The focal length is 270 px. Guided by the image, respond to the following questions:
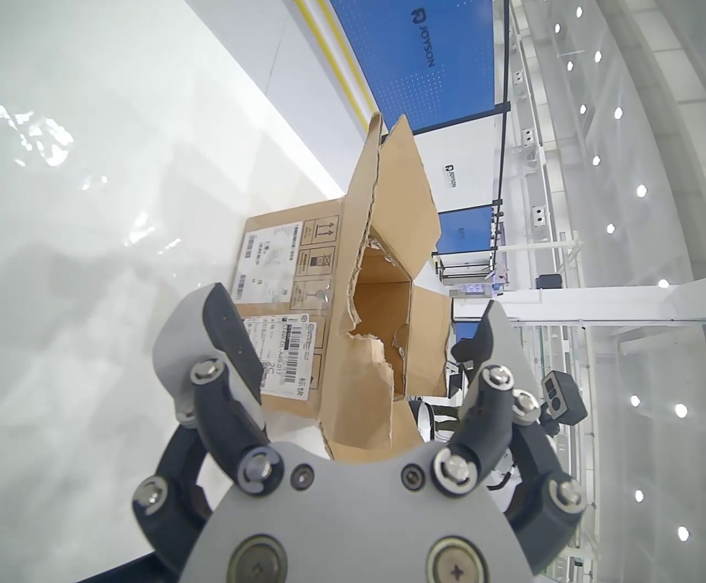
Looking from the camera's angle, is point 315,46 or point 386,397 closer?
point 386,397

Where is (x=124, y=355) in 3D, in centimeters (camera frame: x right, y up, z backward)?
(-22.2, -6.0, -23.5)

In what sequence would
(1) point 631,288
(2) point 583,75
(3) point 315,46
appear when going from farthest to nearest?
1. (2) point 583,75
2. (1) point 631,288
3. (3) point 315,46

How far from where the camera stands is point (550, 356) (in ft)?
23.096

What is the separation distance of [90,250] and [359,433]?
0.269 m

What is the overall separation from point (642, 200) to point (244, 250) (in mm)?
8921

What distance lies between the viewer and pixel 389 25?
1.618 meters

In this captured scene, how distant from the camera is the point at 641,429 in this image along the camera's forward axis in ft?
17.845

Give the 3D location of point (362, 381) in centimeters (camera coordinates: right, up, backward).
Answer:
(0.1, -5.6, -16.4)

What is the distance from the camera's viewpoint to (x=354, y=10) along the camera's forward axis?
5.131 ft

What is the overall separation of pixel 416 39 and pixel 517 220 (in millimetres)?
6688

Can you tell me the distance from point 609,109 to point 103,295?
391.50 inches

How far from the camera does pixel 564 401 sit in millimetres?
333

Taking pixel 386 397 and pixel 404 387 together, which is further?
pixel 404 387

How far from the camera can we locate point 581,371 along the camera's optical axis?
664.6cm

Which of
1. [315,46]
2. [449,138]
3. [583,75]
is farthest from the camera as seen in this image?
[583,75]

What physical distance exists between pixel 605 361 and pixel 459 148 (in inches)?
289.75

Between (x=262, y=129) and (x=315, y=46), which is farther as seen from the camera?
(x=315, y=46)

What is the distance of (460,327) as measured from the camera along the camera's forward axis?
7.005m

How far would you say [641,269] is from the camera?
5700mm

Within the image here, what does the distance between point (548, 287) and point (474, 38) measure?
647.6 cm

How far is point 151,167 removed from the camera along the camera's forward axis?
0.850ft

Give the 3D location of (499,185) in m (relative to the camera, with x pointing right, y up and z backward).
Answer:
(1.563, 1.195, -2.943)
